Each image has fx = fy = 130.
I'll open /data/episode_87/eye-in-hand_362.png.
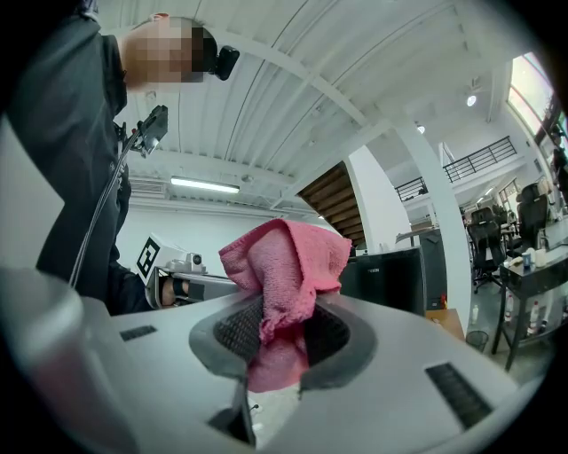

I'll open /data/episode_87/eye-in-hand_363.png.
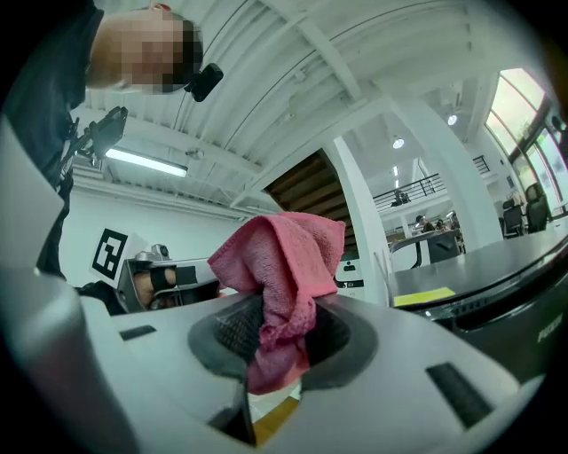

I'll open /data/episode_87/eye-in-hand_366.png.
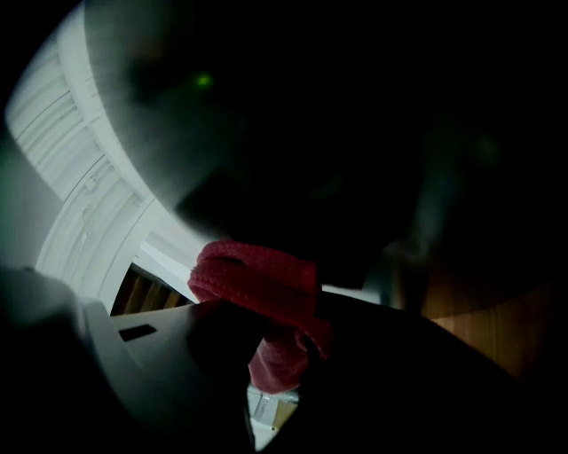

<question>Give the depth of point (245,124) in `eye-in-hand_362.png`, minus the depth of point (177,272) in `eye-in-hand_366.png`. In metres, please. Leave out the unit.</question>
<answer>0.54</answer>
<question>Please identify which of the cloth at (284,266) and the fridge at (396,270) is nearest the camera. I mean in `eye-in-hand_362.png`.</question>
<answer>cloth</answer>
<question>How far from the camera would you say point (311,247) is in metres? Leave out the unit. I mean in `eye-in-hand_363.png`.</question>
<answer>0.10</answer>
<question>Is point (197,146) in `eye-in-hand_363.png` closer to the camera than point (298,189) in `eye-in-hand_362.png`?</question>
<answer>Yes.</answer>
